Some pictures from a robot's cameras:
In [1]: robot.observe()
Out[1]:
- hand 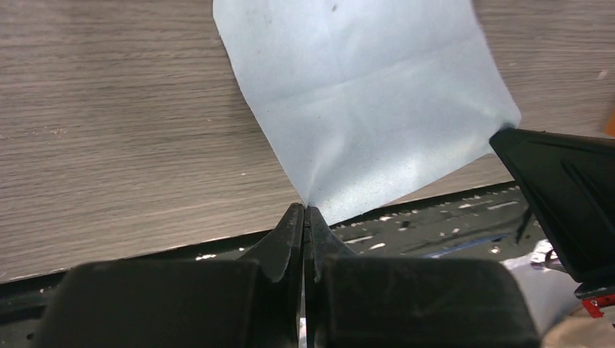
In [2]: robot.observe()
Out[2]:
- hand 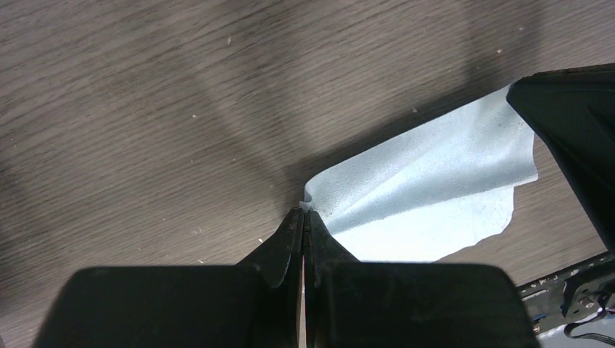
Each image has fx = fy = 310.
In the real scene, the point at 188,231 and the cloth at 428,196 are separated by 5.2 inches, point to point.
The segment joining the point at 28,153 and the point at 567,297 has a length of 16.6 inches.
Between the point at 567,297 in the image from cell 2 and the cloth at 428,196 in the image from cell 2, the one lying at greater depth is the point at 567,297 in the image from cell 2.
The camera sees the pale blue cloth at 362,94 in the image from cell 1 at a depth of 6.9 inches.
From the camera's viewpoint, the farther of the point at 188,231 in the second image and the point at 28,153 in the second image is the point at 188,231 in the second image.
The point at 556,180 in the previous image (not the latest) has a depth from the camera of 6.0 inches.
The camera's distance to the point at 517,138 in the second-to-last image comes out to 6.5 inches.
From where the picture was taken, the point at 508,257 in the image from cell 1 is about 14.3 inches away.
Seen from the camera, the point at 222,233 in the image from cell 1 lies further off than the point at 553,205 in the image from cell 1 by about 2.0 inches.
